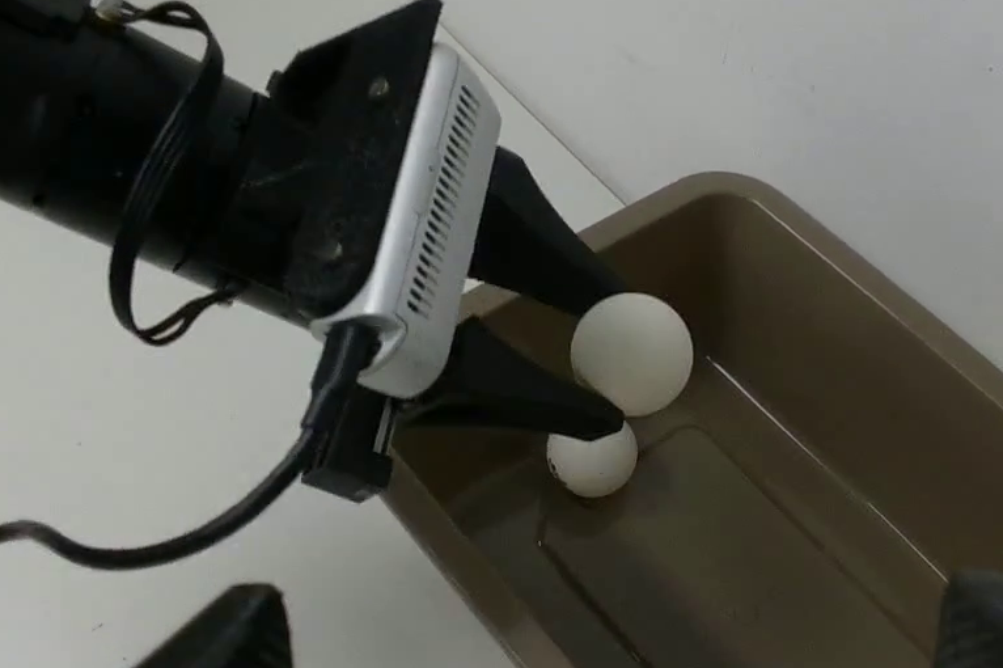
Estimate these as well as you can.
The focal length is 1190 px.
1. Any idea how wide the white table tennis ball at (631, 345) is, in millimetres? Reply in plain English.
About 40mm across.
